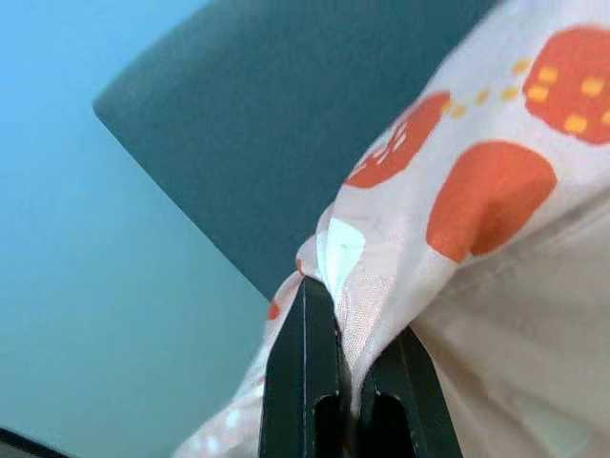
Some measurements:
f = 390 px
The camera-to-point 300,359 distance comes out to 6.9 cm.
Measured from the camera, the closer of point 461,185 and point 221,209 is point 461,185.
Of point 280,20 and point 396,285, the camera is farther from point 280,20.
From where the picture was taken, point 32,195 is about 40.8 cm away.
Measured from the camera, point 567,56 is 7.5 cm away.
